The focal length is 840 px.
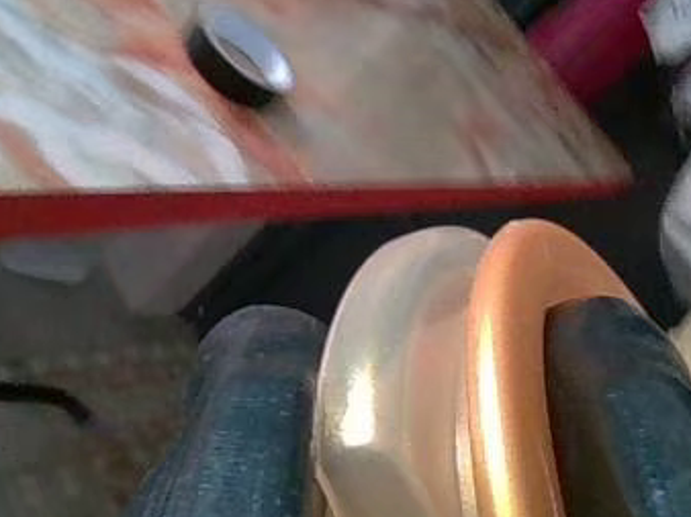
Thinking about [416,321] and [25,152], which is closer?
[416,321]

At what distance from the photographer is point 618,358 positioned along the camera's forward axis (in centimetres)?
7.9

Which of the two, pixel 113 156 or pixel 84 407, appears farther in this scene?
pixel 84 407

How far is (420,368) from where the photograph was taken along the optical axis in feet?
0.262

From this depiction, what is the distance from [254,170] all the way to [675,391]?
0.215 m

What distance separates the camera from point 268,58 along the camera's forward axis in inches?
12.60

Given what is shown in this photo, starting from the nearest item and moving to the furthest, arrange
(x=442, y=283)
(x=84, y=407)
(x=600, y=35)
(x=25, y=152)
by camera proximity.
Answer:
(x=442, y=283) → (x=25, y=152) → (x=600, y=35) → (x=84, y=407)

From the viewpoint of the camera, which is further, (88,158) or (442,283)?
(88,158)

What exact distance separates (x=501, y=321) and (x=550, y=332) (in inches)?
0.40

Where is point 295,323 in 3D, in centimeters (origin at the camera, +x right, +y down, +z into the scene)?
(-0.6, 0.7, 9.2)

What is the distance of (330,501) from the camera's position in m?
0.072

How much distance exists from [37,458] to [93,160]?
908 mm

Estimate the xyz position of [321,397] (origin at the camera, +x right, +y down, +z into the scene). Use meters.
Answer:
(-0.002, 0.013, 0.075)

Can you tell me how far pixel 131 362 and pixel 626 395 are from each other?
3.997 feet

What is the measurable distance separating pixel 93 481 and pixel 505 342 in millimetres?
1072

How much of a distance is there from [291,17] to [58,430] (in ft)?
2.744

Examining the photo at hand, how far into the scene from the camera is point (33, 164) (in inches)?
8.06

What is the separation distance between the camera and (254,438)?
0.215 feet

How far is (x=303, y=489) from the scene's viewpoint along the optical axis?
65 millimetres

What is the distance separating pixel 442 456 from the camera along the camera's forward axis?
73 mm

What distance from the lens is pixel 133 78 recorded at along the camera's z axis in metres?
0.264

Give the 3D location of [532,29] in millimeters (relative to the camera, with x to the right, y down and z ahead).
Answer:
(223, -272, 987)

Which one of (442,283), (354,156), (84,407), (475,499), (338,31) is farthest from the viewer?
(84,407)
